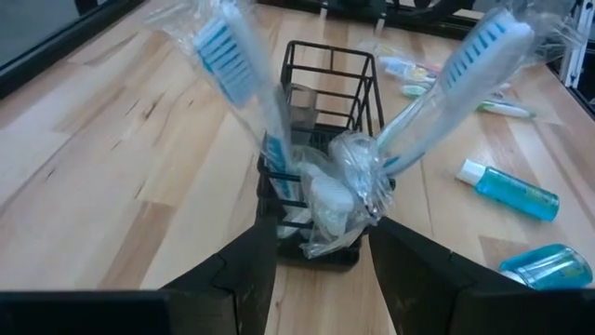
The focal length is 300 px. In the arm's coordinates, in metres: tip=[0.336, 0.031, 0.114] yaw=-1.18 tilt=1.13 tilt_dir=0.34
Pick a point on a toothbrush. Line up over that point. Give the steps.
Toothbrush: at (486, 60)
Going straight down, the gripper lands at: (294, 332)
Offset right in the picture: about 0.038 m
Offset up in the picture: about 0.019 m
Picture right, in the arm's axes = (cos(yaw), sin(yaw)) = (cos(-1.18), sin(-1.18)) = (0.381, -0.925)
Picture up, in the arm's axes = (-sin(yaw), cos(yaw)) = (0.925, 0.381)
Move = offset right * picture right + offset up * picture up = 0.038 * (0.381, -0.925) + 0.019 * (0.925, 0.381) = (0.032, -0.028) m
New position = tip + move = (0.336, 0.031) + (0.032, -0.028) = (0.368, 0.003) m
Distance to move = sqrt(0.032^2 + (-0.028)^2) = 0.043 m
Lined up to begin with (within 0.02 m)? 0.043 >= 0.02, so no
